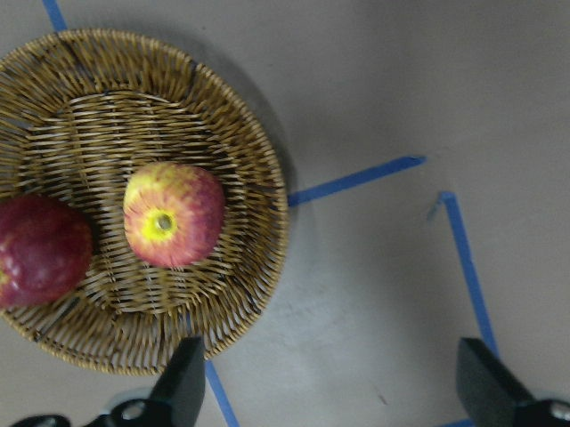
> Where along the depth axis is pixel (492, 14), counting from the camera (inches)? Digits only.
11.3
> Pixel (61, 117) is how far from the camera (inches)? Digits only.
12.1
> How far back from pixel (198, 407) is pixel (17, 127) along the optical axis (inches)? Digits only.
6.8
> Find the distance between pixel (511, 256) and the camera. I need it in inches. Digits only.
13.0
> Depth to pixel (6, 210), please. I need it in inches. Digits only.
10.4
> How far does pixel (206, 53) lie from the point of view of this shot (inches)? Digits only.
11.7
